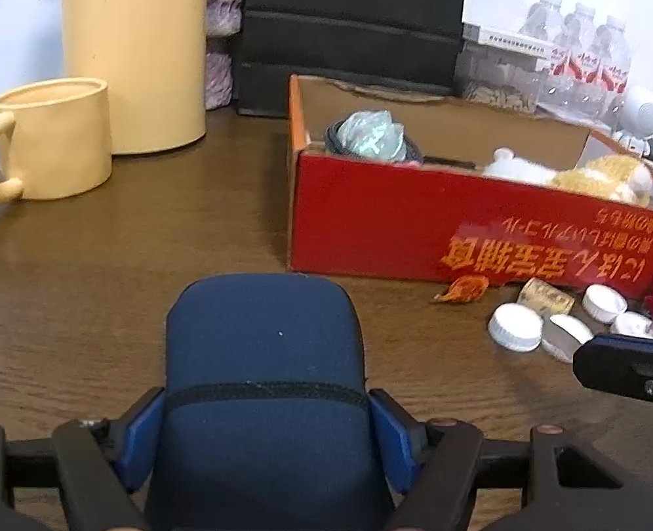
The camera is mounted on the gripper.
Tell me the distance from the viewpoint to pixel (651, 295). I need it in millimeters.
roughly 280 mm
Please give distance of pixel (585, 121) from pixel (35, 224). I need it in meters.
roughly 0.633 m
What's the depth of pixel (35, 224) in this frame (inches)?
roughly 11.3 in
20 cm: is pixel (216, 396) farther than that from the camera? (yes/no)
no
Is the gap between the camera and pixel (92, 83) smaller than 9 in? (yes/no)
no
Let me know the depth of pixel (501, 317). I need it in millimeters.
roughly 247 mm
